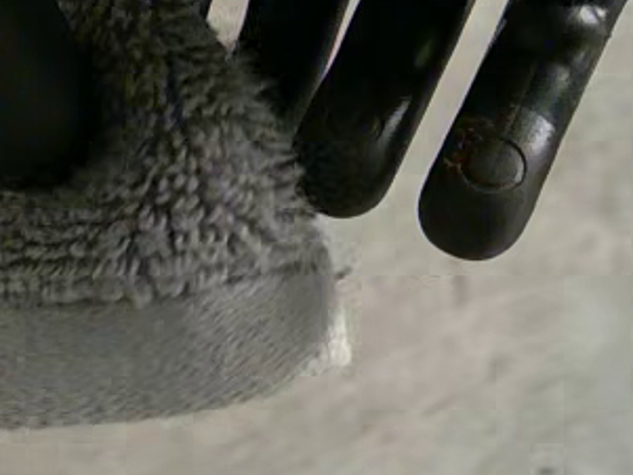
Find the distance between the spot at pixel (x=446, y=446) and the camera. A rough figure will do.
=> 66 centimetres.
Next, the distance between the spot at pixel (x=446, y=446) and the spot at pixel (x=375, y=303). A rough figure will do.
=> 13 centimetres.
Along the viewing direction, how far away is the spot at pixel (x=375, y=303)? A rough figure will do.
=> 64 centimetres.
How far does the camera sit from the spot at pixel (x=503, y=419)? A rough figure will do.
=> 69 centimetres.
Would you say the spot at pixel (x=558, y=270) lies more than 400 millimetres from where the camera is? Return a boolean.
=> True
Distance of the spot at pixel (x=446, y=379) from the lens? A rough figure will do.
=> 67 centimetres.
